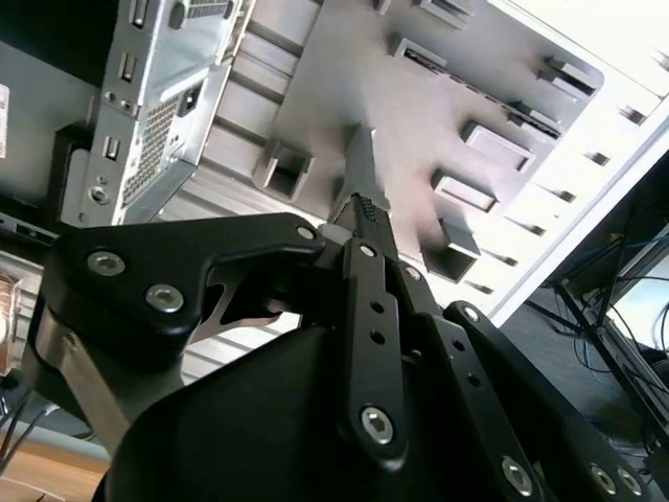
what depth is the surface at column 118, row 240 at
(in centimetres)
8.3 cm
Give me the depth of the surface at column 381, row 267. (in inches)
4.6 in
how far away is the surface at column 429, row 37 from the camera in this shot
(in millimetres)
301 mm
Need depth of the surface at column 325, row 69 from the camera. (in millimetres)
317 mm
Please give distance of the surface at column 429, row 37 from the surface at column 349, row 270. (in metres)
0.259 m
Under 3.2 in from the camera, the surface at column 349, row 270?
no
